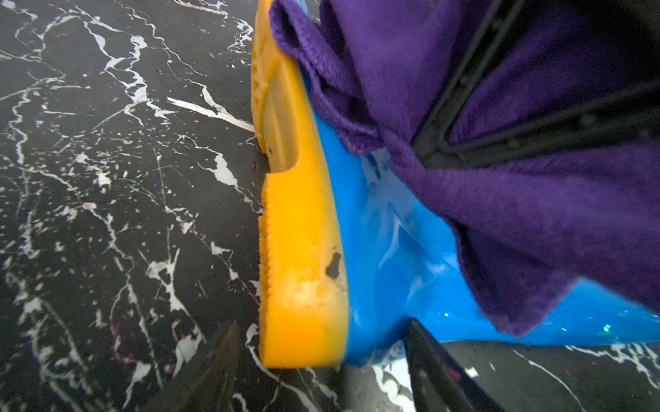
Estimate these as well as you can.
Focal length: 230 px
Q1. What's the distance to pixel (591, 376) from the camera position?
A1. 13.7 cm

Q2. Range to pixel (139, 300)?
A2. 11.3 cm

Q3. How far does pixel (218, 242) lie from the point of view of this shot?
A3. 13.4 cm

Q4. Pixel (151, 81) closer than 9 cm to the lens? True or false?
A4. False

